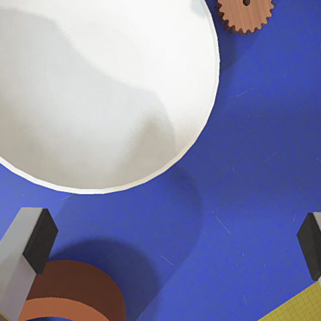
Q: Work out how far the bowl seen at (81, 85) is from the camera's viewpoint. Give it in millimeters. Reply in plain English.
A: Somewhere near 204 millimetres.
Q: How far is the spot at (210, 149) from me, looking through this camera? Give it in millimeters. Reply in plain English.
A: Estimated at 226 millimetres.
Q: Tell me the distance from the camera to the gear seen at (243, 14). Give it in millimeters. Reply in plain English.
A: It's 204 millimetres away.
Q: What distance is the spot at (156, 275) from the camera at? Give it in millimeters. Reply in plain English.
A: It's about 236 millimetres away.
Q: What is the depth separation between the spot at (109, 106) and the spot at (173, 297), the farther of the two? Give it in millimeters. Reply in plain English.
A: Something like 32 millimetres.
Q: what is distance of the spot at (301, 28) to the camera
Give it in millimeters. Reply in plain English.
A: Looks like 221 millimetres.
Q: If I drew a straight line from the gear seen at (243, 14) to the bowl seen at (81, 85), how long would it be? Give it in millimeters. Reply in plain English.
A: Approximately 129 millimetres.
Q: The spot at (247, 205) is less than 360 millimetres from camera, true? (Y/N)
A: Y
